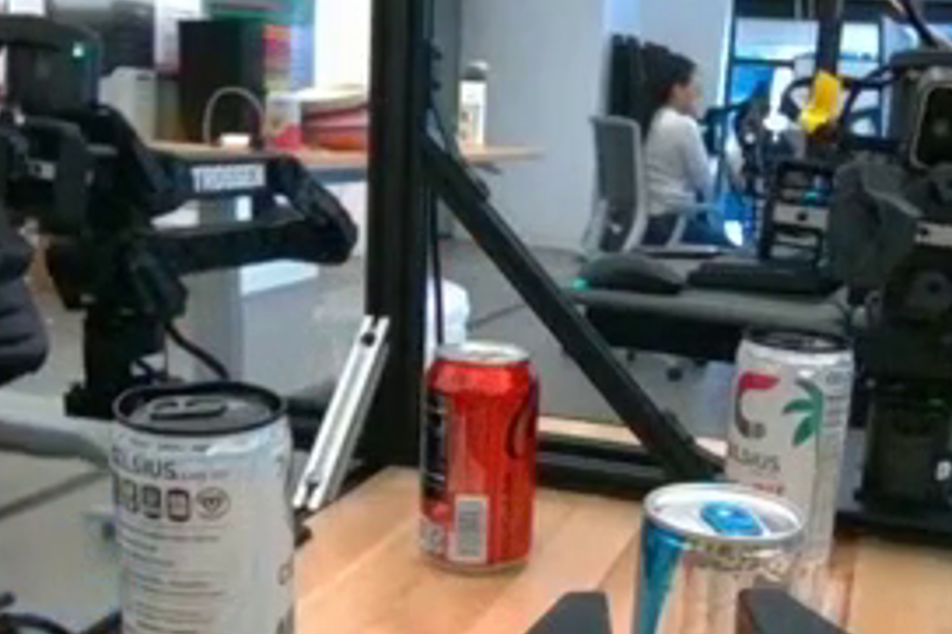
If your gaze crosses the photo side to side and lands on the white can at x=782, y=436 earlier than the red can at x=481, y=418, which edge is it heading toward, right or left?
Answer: left
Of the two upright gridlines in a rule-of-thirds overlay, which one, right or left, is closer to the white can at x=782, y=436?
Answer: right
